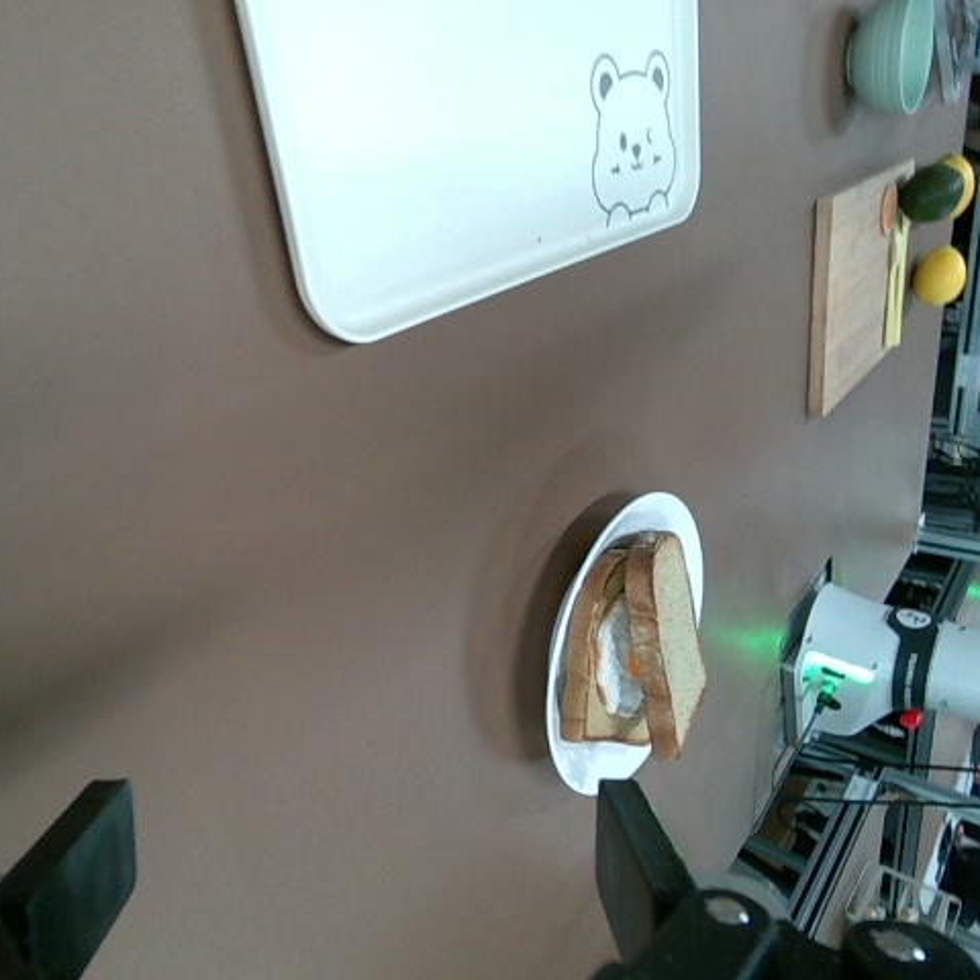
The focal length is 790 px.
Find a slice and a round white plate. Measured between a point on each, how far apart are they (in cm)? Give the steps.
Slice: at (662, 611), depth: about 52.8 cm
Round white plate: at (584, 764), depth: about 55.2 cm
Offset across the image: about 12.0 cm
Depth offset = 55.2 - 52.8 = 2.4 cm
Total distance = sqrt(offset across the image^2 + depth offset^2) = sqrt(12.0^2 + 2.4^2) = 12.2 cm
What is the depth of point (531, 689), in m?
0.540
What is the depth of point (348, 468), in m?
0.379
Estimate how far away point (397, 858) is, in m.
0.457
